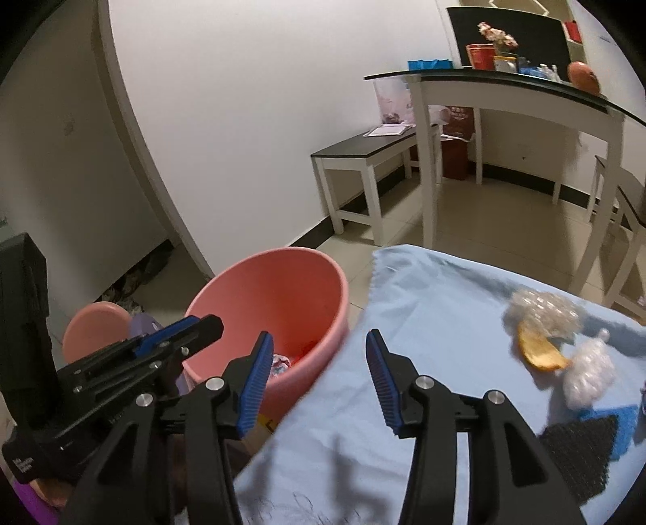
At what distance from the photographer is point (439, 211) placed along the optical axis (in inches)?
49.67

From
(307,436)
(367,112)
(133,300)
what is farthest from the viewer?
(133,300)

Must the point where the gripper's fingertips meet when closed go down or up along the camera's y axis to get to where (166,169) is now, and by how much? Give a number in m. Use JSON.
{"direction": "up", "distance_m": 0.378}

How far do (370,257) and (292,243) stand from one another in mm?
362

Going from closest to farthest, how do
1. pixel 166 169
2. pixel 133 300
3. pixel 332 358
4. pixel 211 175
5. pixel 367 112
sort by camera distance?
pixel 332 358 < pixel 166 169 < pixel 211 175 < pixel 367 112 < pixel 133 300

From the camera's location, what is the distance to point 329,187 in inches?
44.98

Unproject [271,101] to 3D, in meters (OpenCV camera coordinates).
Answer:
(-0.203, -0.693, 0.813)

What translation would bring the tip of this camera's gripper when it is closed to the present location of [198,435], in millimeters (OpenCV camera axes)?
(-35, 8, -78)

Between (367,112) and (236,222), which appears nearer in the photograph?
(236,222)

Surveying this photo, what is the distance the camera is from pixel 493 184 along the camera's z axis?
134.7 cm

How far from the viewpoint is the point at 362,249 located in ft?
3.814

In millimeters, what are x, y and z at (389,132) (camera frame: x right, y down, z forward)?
(354, -744, 1125)

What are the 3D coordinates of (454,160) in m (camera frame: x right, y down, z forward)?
(0.913, -0.784, 1.407)

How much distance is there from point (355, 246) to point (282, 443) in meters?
1.070

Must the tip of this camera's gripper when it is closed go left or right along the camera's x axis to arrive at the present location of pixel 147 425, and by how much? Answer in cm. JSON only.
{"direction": "left", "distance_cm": 5.3}

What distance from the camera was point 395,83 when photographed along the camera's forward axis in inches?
47.96

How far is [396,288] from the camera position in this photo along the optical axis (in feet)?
0.907

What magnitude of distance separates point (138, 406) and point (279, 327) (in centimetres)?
37.0

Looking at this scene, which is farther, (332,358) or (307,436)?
(332,358)

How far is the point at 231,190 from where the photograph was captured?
0.847 m

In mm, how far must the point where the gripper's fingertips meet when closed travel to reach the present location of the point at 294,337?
328

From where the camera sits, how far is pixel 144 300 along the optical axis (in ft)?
4.412

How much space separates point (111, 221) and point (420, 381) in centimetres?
212.7

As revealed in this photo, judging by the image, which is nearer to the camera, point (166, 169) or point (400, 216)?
point (166, 169)

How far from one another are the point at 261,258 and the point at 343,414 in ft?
0.825

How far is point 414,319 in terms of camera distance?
252mm

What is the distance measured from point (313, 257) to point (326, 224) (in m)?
0.954
